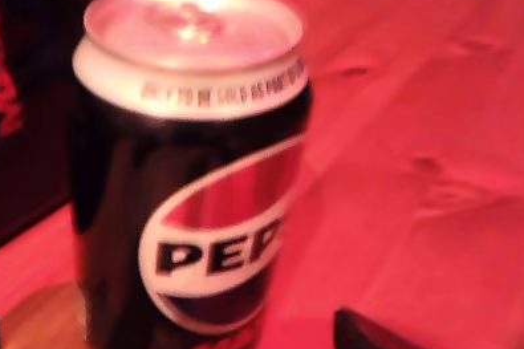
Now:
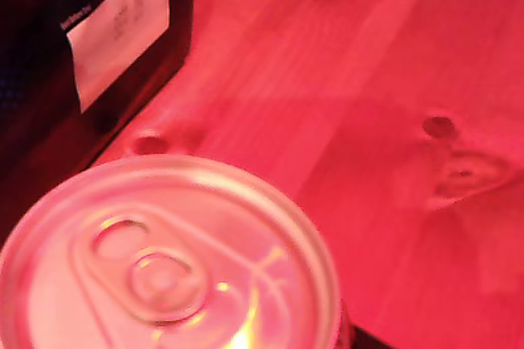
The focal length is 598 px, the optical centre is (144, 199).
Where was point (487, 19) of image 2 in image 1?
[465, 98]
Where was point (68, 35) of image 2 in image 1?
hidden
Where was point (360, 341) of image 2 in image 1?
on the gripper
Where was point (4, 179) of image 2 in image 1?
[45, 140]
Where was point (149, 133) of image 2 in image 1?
hidden
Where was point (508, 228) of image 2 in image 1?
[492, 234]
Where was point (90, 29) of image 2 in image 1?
hidden
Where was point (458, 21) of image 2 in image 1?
[439, 99]
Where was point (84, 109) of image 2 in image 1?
hidden
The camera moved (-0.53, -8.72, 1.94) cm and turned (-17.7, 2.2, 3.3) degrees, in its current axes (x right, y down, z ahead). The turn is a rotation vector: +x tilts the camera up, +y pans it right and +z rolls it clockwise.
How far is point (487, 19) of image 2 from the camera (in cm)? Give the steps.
Match in image 1: (465, 98)
Lens distortion: small
Without the rotation = (465, 98) rotated by (17.7, -2.2, -3.3) degrees = (458, -125)
Shift in y = -125 - 19 = -144 px
Pixels from centre = -125 - 199 = -324 px
Depth = (focal length × move down - pixels from centre × move ahead) / shift = (598 × (-8.72) - (-324) × 1.94) / (-144) = (-5214.56 - (-628.56)) / (-144) = -4586 / (-144) = 31.8 cm
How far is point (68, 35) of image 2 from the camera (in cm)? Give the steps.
Match in image 1: hidden, so can't triangulate
Depth by eye ≈ 19.9 cm
